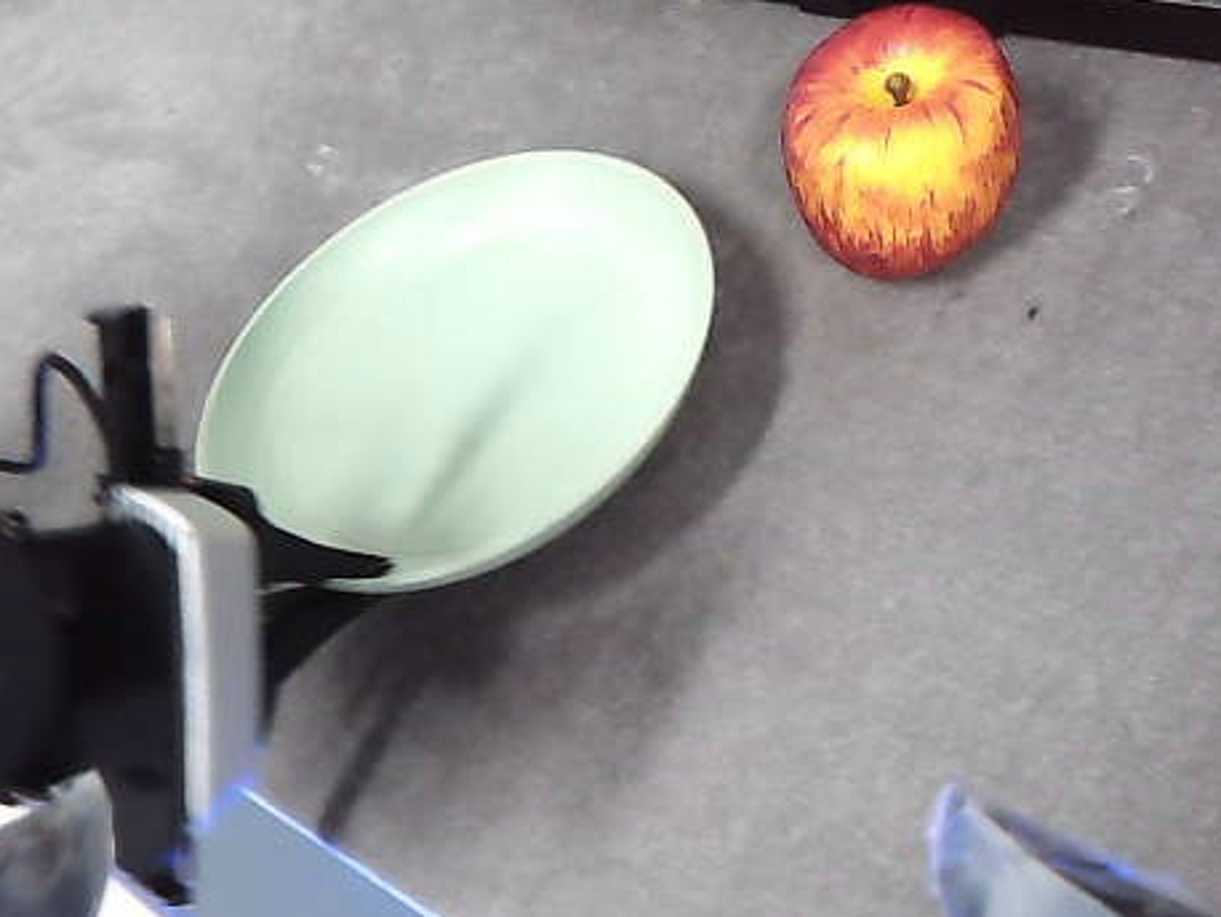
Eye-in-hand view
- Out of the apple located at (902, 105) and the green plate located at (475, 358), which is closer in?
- the apple
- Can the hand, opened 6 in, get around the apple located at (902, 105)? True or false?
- true
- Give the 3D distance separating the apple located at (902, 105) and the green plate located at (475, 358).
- 17.2 cm
